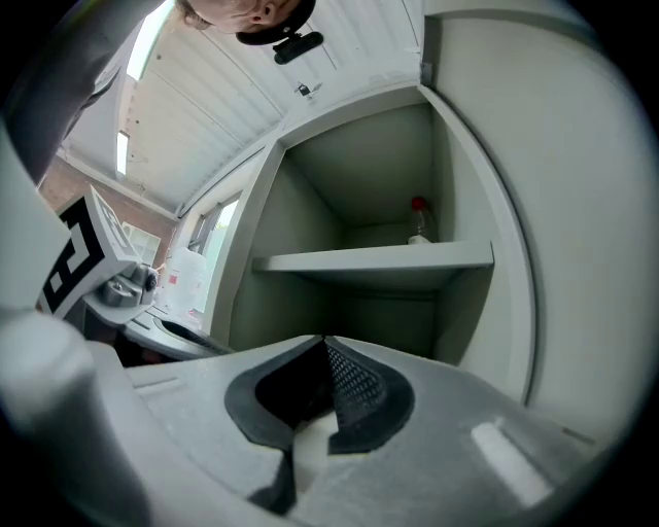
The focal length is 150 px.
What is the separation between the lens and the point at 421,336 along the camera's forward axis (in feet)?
1.24

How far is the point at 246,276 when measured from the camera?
214mm

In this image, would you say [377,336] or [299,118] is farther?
[377,336]

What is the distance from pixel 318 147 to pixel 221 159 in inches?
104.58

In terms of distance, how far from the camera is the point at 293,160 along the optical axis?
0.964ft

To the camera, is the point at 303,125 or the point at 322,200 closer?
the point at 303,125

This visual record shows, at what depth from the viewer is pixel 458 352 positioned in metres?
0.16

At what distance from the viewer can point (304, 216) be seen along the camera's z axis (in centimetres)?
34.6

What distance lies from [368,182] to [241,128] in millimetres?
2176

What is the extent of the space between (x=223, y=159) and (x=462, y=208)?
2.89 m

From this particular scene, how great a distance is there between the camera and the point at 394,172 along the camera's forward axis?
305 millimetres

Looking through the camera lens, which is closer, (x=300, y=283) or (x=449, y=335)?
(x=449, y=335)

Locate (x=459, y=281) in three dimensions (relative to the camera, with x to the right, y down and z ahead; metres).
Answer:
(0.193, 0.031, 0.189)

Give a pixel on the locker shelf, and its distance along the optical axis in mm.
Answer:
[381, 256], 145 mm

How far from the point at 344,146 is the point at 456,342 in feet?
1.25

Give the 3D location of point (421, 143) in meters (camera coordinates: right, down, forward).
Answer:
(0.171, -0.216, 0.222)

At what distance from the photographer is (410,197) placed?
374 millimetres

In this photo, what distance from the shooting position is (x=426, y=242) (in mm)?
304
